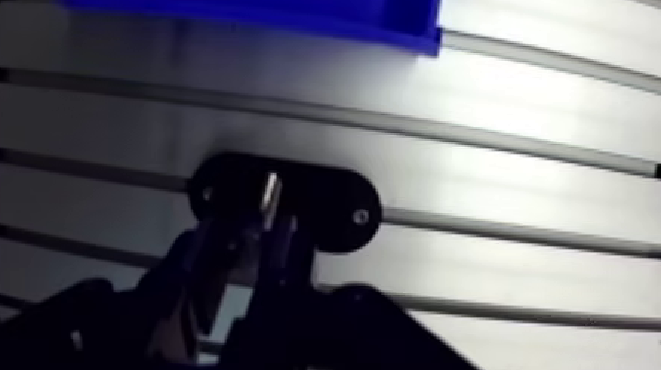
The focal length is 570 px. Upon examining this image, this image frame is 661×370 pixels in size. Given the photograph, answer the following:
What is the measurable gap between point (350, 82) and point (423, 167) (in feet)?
0.198

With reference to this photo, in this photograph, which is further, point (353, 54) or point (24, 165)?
point (24, 165)

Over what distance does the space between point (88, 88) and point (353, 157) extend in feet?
0.523

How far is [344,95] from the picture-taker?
0.297 meters

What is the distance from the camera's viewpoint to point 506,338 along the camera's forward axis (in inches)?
12.80

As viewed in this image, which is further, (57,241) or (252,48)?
(57,241)

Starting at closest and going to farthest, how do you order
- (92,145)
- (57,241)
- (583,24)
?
1. (583,24)
2. (92,145)
3. (57,241)

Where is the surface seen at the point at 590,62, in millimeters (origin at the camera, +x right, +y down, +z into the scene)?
(148, -70, 294)

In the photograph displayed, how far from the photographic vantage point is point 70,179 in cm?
31.3

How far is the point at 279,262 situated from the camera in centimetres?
14.7

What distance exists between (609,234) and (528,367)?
0.098 metres

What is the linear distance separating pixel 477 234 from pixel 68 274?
25.0cm

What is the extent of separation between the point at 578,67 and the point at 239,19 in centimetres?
19.2

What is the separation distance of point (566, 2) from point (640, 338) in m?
0.220

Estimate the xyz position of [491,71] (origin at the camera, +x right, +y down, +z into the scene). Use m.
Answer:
(0.086, -0.061, 0.291)

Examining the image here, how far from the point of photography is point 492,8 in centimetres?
28.3

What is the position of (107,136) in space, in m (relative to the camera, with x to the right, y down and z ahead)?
(-0.127, -0.027, 0.306)

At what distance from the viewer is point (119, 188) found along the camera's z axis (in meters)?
0.313

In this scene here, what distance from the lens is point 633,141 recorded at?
295 mm

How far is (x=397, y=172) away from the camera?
0.305 meters

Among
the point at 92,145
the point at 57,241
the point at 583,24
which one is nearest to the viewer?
the point at 583,24

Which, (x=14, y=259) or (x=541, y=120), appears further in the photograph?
(x=14, y=259)

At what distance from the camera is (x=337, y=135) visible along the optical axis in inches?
11.89
